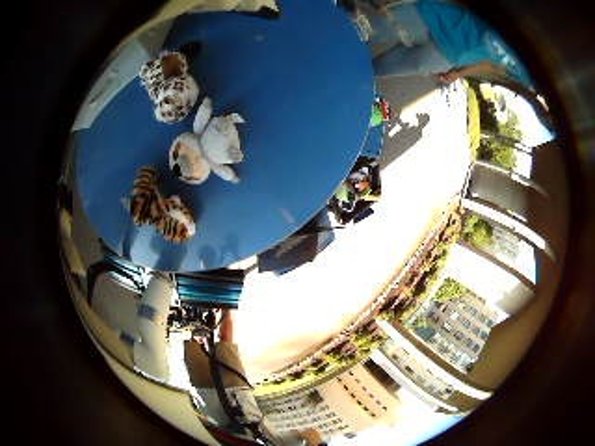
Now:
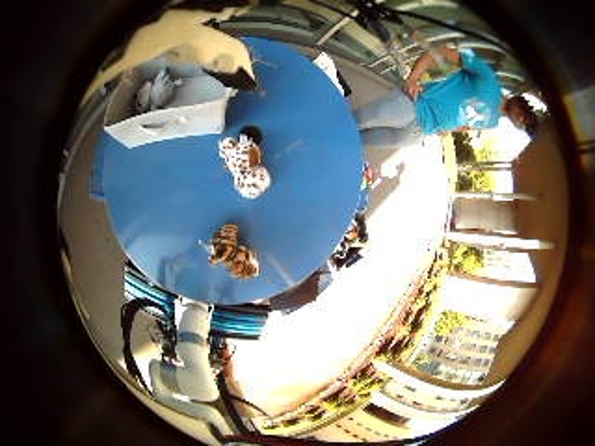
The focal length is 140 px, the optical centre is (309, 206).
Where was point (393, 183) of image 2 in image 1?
[414, 134]
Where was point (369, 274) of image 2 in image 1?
[378, 231]
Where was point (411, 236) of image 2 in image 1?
[428, 196]
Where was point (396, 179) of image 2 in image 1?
[418, 131]
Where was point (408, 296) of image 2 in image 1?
[417, 257]
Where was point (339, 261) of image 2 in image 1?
[345, 215]
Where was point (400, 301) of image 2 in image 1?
[409, 261]
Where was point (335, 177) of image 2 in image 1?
[326, 88]
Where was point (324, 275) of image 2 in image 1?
[325, 232]
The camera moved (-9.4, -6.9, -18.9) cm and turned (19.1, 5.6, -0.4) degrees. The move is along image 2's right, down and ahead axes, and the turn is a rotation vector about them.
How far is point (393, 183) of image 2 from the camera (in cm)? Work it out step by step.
Match in image 1: (414, 134)
Lens distortion: too large to triangulate
Depth ≈ 249.0 cm
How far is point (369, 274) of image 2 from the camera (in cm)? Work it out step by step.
Match in image 1: (378, 231)
Lens distortion: too large to triangulate
Depth ≈ 225.0 cm
